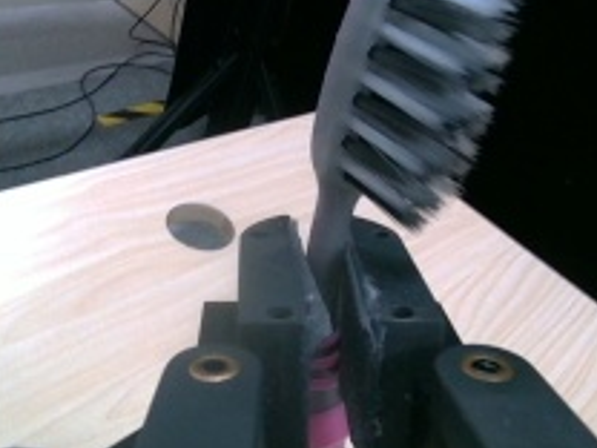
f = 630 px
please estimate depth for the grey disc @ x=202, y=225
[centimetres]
44.3
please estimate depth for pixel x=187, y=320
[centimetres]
37.1
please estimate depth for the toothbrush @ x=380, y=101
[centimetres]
8.5
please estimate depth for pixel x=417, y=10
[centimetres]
8.1
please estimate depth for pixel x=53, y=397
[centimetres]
30.5
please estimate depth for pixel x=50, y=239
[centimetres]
38.3
